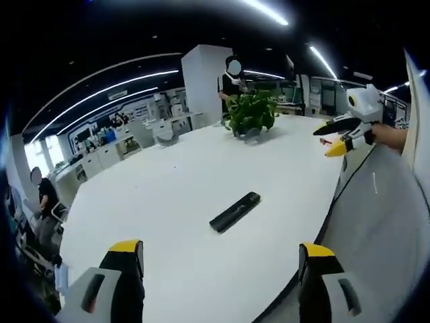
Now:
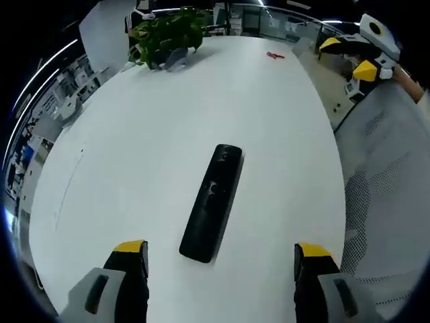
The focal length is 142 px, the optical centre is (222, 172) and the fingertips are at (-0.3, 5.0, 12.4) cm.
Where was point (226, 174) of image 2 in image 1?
[248, 204]
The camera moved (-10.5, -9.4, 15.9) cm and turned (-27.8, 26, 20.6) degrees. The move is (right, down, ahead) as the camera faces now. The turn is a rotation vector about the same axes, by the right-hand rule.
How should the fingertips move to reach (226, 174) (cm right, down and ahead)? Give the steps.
Match in image 1: (248, 204)
Lens distortion: small
With the camera's turn undone = (248, 204) rotated by (27.8, -26, -20.6) degrees = (179, 134)
Disparity in x = 179 − 226 = -47 px
Pixels from centre = 179 − 222 = -43 px
Depth = (focal length × move right − pixels from centre × move ahead) / disparity = (142 × (-10.5) − (-43) × 15.9) / (-47) = (-1491 − (-683.7)) / (-47) = -807.3 / (-47) = 17.2 cm
Right of the camera = (x − centre x) × depth / focal length = (226 − 222) × 17.2 / 142 = 0.5 cm
Down from the camera = (y − centre y) × depth / focal length = (174 − 172) × 17.2 / 142 = 0.2 cm
From the fingertips = (right, down, depth) − fingertips = (0.5, 0.2, 17.2) − (-0.3, 5.0, 12.4) = (0.8, -4.8, 4.8) cm
Between the fingers? no
